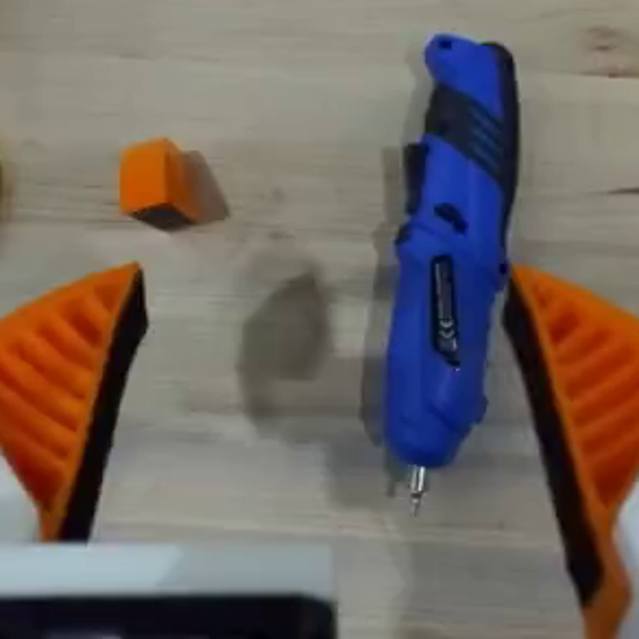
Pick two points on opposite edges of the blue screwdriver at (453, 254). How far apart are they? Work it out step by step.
True size ≈ 20.4 cm
Edges: (435, 467), (471, 43)
Size in pixels = √((471 − 435)² + (467 − 43)²) = 426 px
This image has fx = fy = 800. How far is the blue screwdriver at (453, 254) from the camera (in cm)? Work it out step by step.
Distance = focal length × true size / size in pixels = 800 × 20.4 / 426 = 38.3 cm
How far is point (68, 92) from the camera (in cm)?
42.8
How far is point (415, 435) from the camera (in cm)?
36.8
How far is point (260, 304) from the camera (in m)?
0.42
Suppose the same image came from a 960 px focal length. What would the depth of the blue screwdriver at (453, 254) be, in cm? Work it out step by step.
Distance = focal length × true size / size in pixels = 960 × 20.4 / 426 = 46.0 cm
